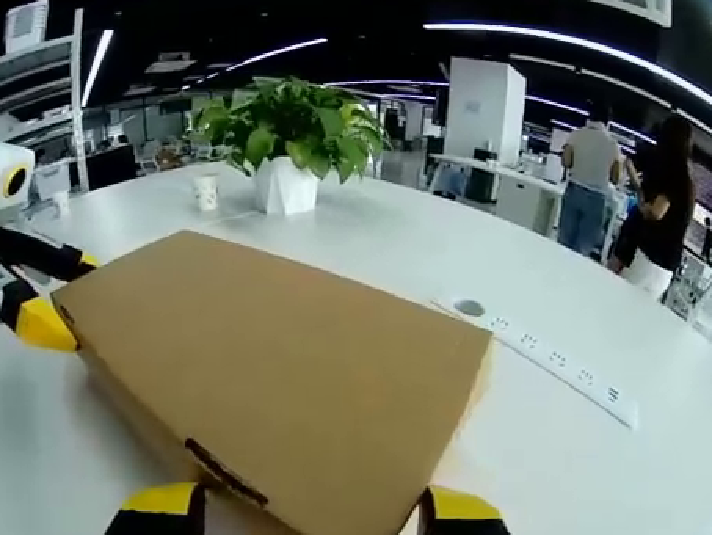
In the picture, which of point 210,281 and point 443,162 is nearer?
point 210,281

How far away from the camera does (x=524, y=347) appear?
336 mm

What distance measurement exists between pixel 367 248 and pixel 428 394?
16.89 inches

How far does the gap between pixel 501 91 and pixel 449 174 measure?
6.570ft

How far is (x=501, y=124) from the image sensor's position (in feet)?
14.95

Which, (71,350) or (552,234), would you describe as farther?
(552,234)

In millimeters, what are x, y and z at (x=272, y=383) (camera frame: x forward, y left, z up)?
(120, 32, -45)

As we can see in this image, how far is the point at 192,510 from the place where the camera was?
69mm

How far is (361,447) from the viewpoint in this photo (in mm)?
98

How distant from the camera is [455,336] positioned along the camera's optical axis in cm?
16.3

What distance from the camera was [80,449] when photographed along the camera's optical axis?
0.499ft

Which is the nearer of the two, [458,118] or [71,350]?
[71,350]

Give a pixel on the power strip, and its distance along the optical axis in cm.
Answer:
(549, 355), 32.7 cm

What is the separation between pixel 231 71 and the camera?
577.0 centimetres

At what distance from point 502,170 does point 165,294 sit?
349.2 centimetres

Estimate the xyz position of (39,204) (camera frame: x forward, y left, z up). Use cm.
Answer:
(135.3, 191.6, 54.0)

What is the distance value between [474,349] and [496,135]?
5456 millimetres

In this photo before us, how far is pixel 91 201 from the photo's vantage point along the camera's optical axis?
36.78 inches
